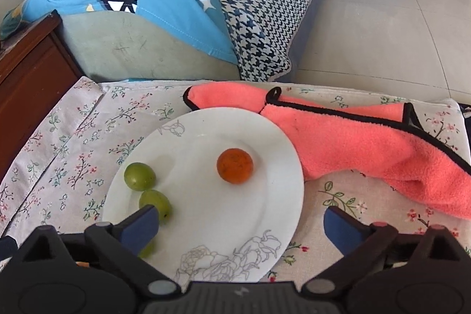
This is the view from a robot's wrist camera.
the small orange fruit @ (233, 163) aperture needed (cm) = 3.2
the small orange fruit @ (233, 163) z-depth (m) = 0.226
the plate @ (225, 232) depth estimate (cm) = 21.6
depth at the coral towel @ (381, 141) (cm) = 18.9
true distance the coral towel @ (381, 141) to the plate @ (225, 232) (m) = 0.146
